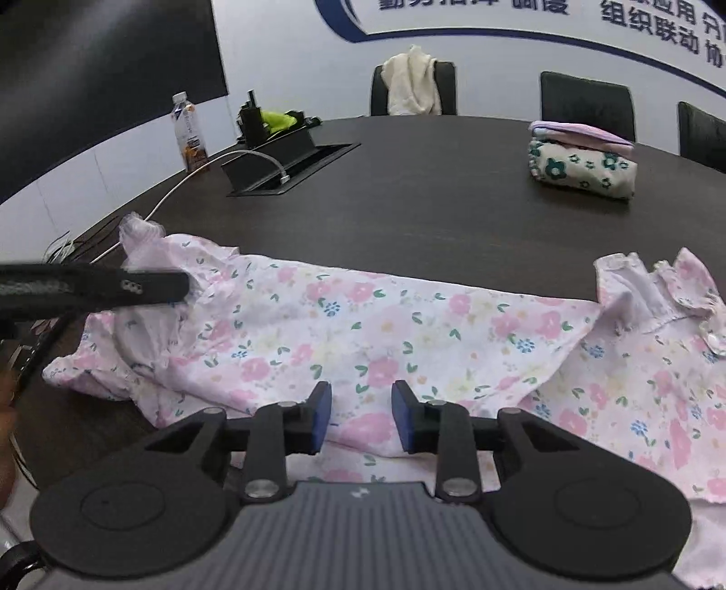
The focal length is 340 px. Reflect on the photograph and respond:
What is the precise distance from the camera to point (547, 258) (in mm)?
259

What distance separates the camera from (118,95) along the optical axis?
120.8 cm

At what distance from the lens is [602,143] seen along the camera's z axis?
1.055ft

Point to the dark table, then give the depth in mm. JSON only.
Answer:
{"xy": [431, 191], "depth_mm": 396}

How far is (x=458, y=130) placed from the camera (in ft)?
2.291

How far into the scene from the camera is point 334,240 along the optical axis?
320 mm

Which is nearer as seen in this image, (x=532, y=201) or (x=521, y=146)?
(x=532, y=201)

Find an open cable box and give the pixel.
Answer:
(286, 166)

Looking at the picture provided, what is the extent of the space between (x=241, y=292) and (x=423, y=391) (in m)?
0.143

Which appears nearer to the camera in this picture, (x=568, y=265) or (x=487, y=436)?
(x=487, y=436)

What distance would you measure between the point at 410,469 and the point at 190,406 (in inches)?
5.04

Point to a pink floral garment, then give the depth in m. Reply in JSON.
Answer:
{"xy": [363, 336], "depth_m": 0.192}

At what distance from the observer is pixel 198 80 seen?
5.415ft

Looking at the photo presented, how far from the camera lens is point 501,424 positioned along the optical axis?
0.274ft

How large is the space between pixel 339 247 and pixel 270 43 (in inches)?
105.44

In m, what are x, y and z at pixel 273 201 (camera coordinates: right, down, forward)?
(-0.124, -0.149, 0.433)

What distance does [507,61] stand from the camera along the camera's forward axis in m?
1.605

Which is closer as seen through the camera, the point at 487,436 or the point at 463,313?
the point at 487,436

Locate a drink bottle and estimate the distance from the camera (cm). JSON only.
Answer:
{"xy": [188, 132], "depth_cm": 62.8}

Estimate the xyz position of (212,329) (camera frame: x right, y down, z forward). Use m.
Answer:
(-0.105, 0.012, 0.217)

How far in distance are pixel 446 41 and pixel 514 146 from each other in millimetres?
1852
